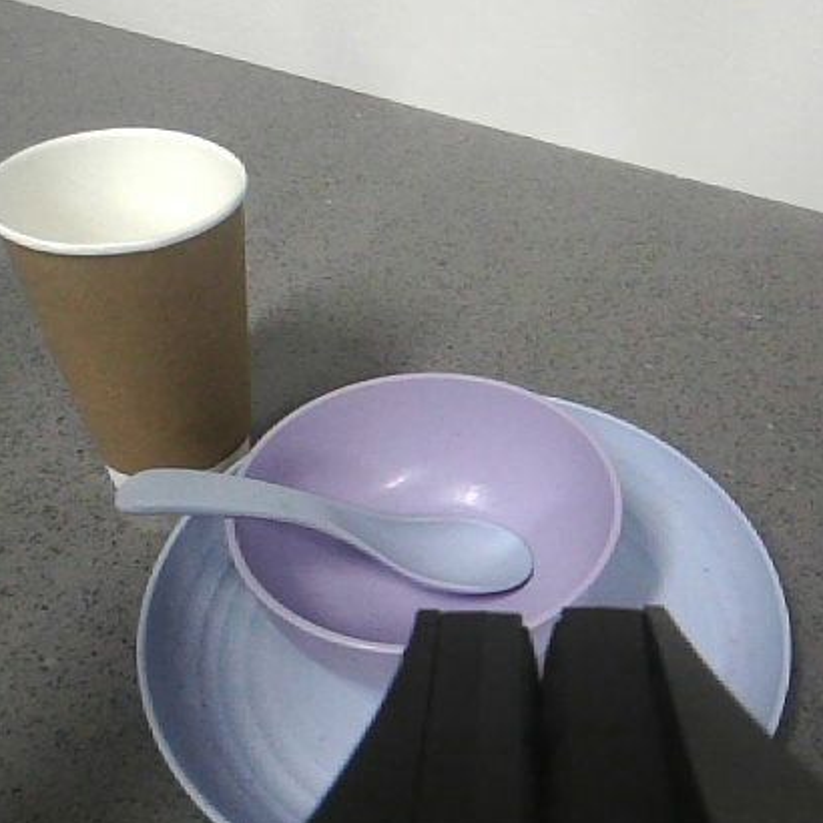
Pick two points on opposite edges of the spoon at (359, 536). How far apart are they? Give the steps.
Physical size: about 15.3 cm
Endpoints: (117, 493), (532, 567)
Size in pixels = sqrt((532 - 117)^2 + (567 - 493)^2) = 422 px
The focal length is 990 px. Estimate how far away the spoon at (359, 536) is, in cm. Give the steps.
Depth = focal length * physical size / size in pixels = 990 * 15.3 / 422 = 35.9 cm
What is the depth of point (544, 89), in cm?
69.4
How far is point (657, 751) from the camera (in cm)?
9.2
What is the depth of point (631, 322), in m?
0.545
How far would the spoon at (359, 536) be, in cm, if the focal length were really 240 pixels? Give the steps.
Depth = focal length * physical size / size in pixels = 240 * 15.3 / 422 = 8.7 cm
